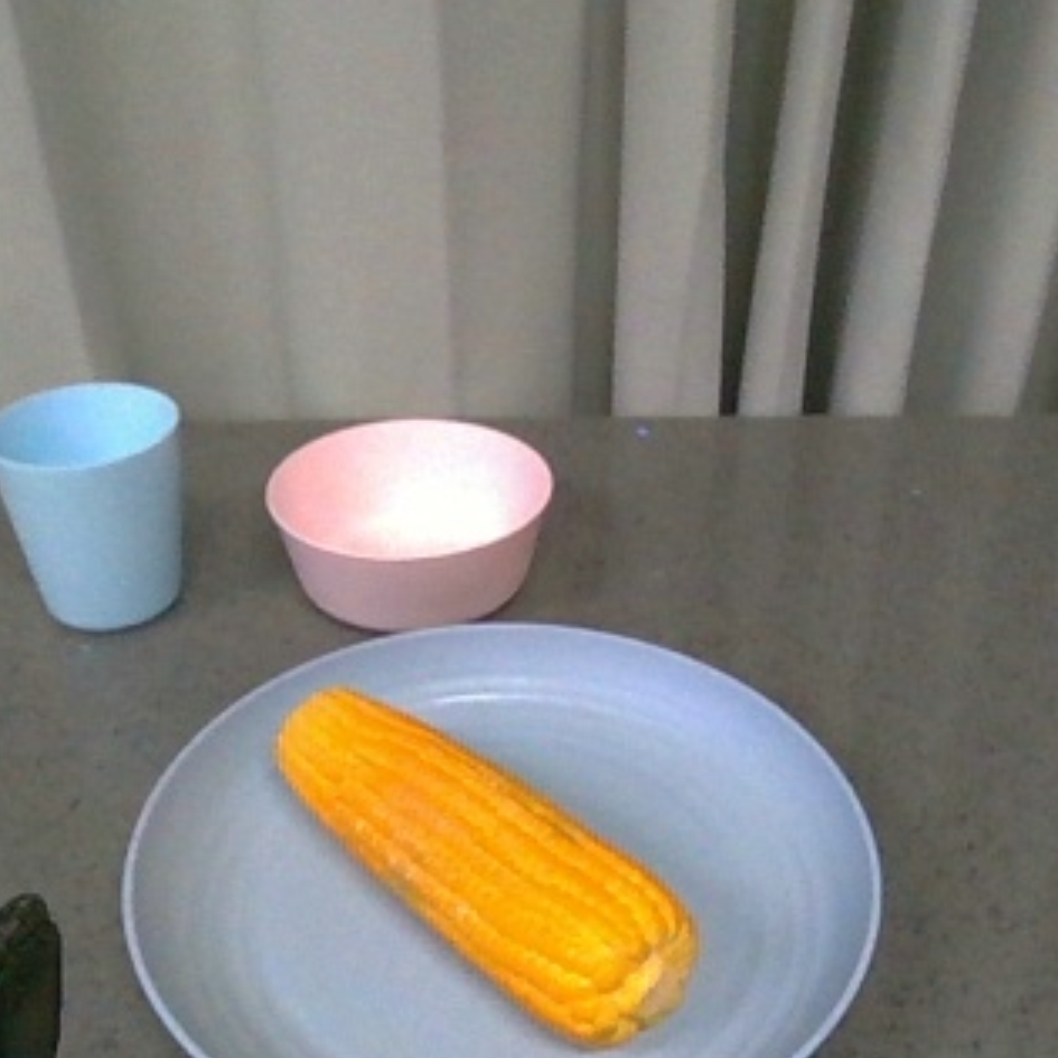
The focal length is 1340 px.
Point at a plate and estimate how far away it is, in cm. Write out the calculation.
Position in the image: (283, 965)
Edge pixels: (125, 901), (878, 901)
Span in pixels = 878 - 125 = 753 px
True span ≈ 21.4 cm
Distance = focal length × true span / span in pixels = 1340 × 21.4 / 753 = 38.1 cm
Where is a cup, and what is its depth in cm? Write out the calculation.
Position in the image: (89, 529)
Edge pixels: (80, 384), (80, 629)
Span in pixels = 629 - 384 = 245 px
True span ≈ 10.2 cm
Distance = focal length × true span / span in pixels = 1340 × 10.2 / 245 = 55.8 cm
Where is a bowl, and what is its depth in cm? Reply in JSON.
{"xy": [411, 518], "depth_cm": 60.6}
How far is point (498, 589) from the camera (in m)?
0.545
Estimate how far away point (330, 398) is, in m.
0.717
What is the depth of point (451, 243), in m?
0.659
